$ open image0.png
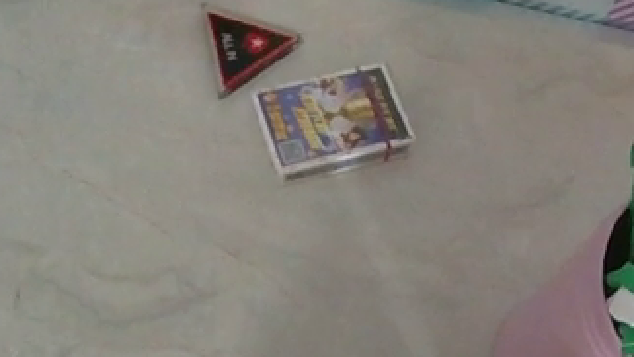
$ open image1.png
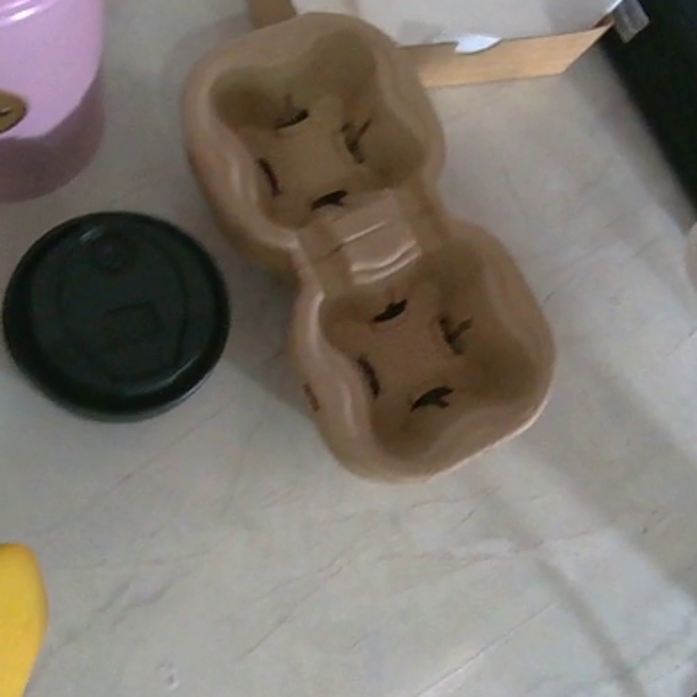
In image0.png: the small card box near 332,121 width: 0.085 metres.
